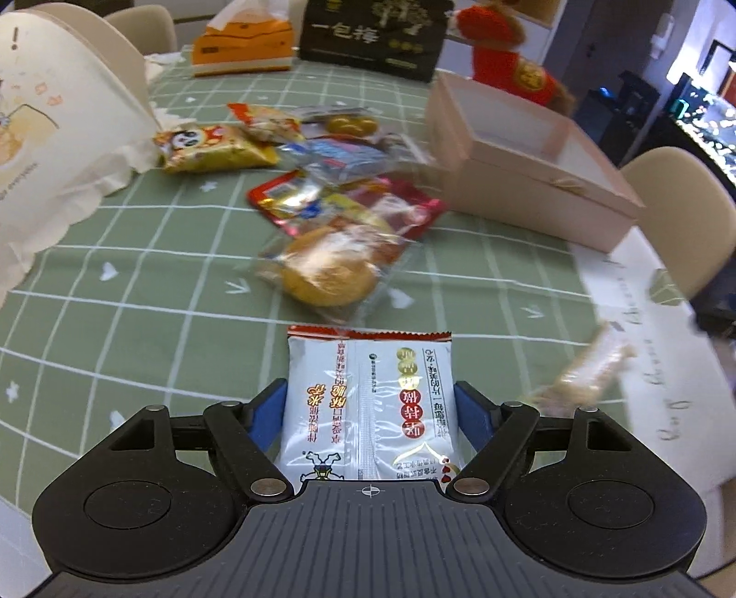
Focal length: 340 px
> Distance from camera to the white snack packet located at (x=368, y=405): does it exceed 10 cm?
yes
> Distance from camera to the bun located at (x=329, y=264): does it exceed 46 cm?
no
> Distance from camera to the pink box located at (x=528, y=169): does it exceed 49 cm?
no
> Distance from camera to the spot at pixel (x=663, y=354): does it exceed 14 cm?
yes
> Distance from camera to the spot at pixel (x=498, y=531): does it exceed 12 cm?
no
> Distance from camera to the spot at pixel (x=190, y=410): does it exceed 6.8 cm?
yes
